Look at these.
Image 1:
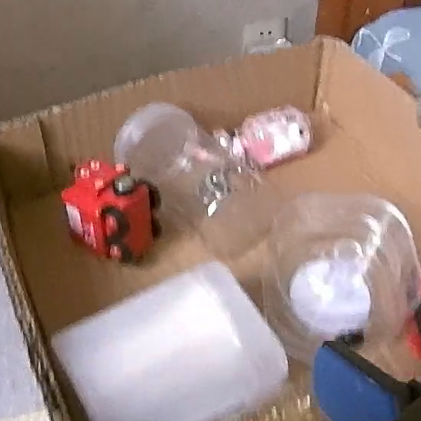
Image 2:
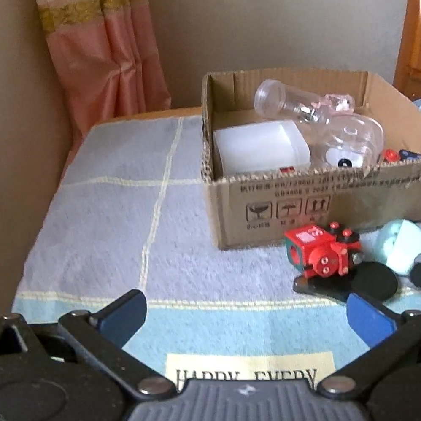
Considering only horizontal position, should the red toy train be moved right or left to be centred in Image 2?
Left.

